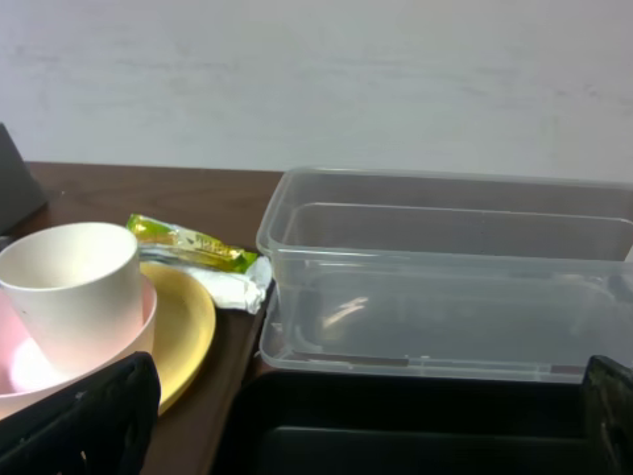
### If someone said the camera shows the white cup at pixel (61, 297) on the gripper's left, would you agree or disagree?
agree

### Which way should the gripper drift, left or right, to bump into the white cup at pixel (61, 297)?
left

